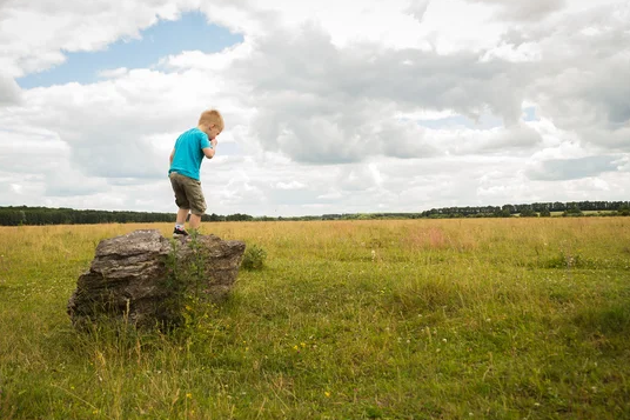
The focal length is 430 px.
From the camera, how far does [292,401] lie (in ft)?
15.5

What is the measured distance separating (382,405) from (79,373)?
12.6ft

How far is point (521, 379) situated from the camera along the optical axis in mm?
4650

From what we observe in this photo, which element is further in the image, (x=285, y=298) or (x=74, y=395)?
(x=285, y=298)

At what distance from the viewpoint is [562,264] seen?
1105 cm

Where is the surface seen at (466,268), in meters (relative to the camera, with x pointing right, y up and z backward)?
(3.50, -1.37, -10.05)

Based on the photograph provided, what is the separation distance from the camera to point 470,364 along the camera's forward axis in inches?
206

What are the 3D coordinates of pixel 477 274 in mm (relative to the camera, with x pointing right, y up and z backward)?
(3421, -1368, -9100)

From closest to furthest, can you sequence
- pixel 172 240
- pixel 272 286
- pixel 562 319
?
pixel 562 319, pixel 172 240, pixel 272 286

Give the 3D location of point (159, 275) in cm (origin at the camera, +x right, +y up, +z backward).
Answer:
(-249, -106, -684)

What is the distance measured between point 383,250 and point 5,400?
37.2 feet

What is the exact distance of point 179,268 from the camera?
697cm

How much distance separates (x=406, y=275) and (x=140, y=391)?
590 centimetres

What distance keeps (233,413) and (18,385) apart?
2.59 m

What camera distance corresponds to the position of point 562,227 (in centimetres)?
2116

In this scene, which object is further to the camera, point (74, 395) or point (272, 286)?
point (272, 286)

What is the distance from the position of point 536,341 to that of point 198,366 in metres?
4.38

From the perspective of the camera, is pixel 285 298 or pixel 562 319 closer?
pixel 562 319

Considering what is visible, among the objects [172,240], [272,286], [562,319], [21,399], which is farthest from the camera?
[272,286]

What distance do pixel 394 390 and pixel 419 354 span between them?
0.93 m

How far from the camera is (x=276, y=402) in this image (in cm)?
466

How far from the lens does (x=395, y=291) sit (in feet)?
25.5

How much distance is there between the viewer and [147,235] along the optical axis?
7402 mm
